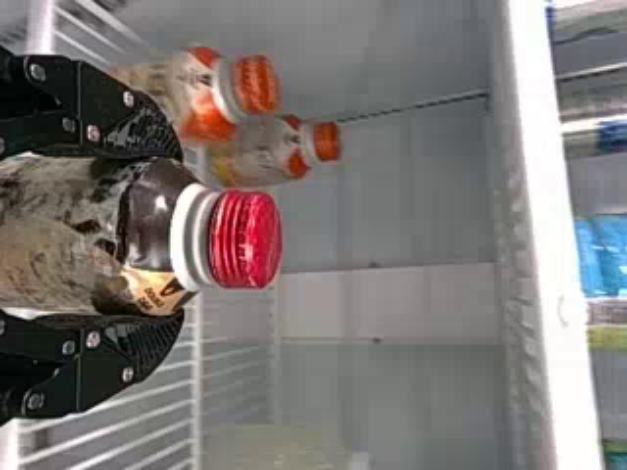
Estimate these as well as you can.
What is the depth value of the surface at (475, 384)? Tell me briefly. From the viewpoint of this photo, the surface at (475, 384) is 472 mm away.
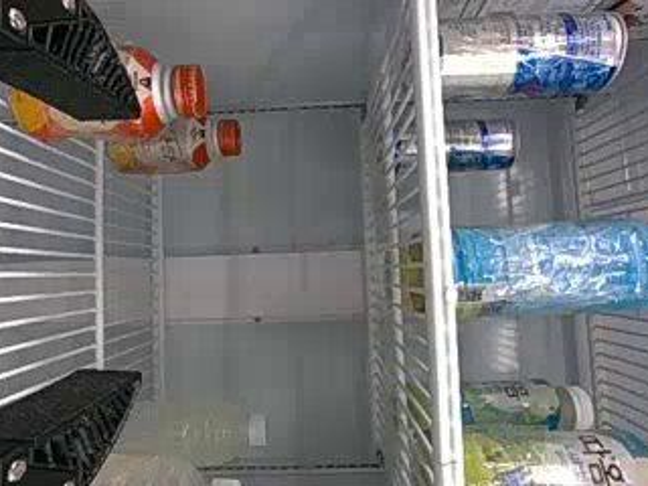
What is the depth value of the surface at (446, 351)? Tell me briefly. From the viewpoint of this photo, the surface at (446, 351) is 243 mm away.
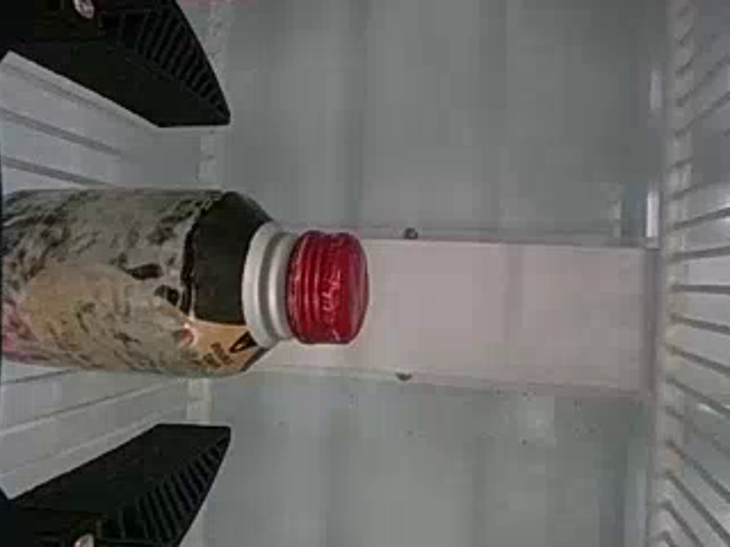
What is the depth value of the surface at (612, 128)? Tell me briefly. From the viewpoint of this photo, the surface at (612, 128) is 287 mm away.
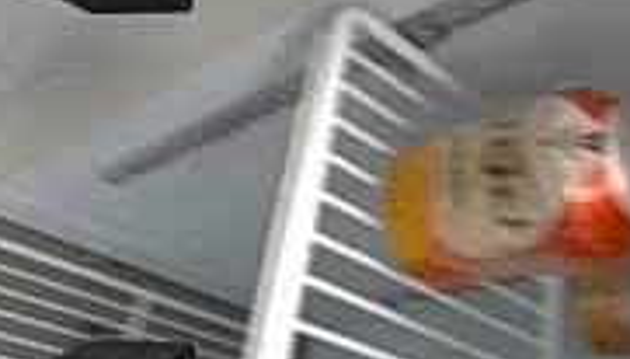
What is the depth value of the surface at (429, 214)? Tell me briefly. From the viewpoint of this photo, the surface at (429, 214) is 284 mm away.
